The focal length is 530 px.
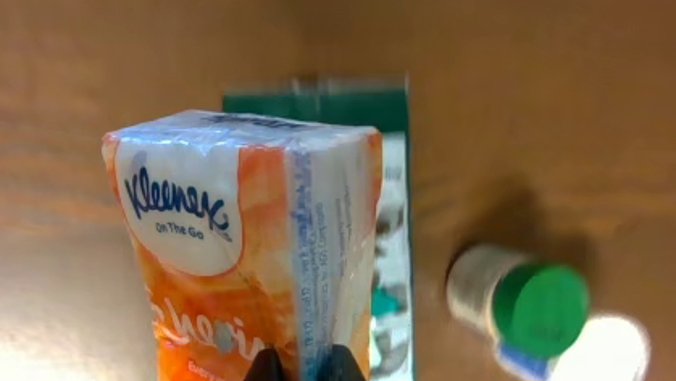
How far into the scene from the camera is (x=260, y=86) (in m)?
0.374

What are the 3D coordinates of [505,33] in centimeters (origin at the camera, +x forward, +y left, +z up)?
(44.7, -13.8, 13.0)

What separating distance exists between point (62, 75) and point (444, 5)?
0.947ft

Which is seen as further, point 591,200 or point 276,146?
point 591,200

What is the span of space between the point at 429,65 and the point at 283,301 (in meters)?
0.367

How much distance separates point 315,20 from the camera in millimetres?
386

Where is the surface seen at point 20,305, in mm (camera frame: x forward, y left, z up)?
(326, 209, -76)

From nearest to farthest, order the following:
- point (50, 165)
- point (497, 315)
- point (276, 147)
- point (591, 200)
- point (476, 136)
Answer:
point (276, 147) → point (50, 165) → point (497, 315) → point (476, 136) → point (591, 200)

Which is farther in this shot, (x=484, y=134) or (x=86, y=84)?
(x=484, y=134)

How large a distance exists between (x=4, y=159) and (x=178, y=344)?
11.08 inches

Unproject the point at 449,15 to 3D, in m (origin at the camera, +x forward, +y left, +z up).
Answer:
(0.426, -0.088, 0.139)

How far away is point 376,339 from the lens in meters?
0.401

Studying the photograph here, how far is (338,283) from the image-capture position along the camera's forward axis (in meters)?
0.091

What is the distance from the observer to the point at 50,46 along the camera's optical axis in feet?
1.057

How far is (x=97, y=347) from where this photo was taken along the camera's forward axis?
34.6 cm

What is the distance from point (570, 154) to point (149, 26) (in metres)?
0.368

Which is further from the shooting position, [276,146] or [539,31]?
[539,31]

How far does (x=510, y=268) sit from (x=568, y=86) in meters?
0.185

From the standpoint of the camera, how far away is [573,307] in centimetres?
38.3

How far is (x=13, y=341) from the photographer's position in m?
0.326

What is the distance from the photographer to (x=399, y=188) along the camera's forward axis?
408 millimetres

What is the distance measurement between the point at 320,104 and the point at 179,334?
29.7 centimetres

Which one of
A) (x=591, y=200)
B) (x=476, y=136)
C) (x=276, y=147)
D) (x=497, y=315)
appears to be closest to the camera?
(x=276, y=147)
